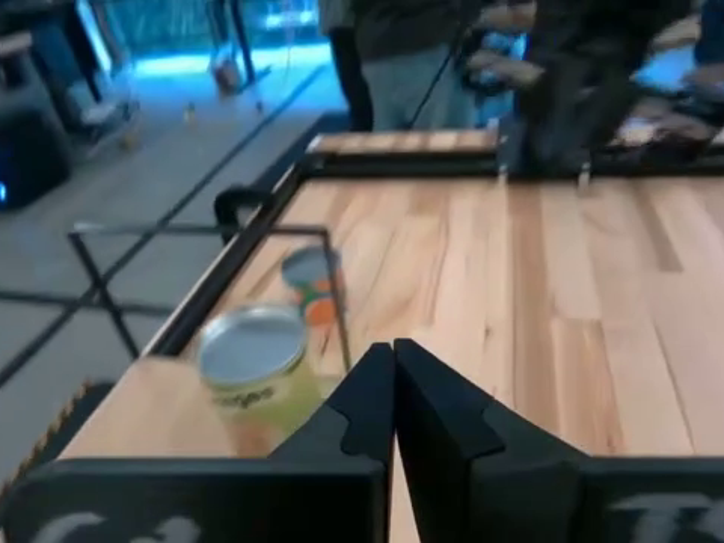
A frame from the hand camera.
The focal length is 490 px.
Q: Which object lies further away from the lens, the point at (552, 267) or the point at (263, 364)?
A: point at (552, 267)
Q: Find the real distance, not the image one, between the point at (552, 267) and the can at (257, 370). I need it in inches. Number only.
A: 15.0
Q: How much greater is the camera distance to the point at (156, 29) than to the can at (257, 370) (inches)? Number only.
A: 174.4
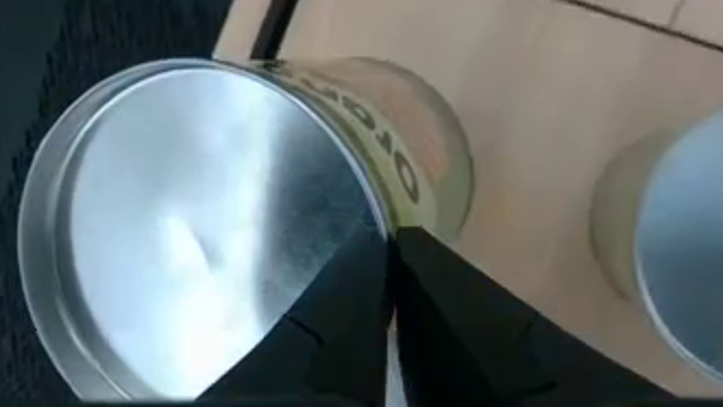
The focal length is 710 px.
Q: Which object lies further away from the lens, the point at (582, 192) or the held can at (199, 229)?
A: point at (582, 192)
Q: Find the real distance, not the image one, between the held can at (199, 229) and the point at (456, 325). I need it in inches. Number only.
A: 2.6
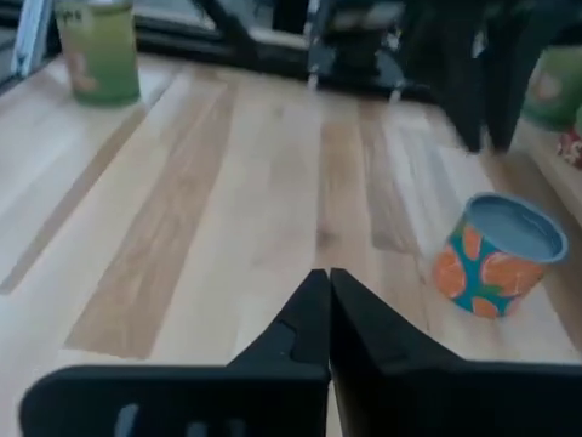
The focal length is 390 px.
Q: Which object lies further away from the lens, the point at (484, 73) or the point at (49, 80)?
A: point at (49, 80)
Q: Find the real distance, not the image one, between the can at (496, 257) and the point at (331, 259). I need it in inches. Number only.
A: 4.2
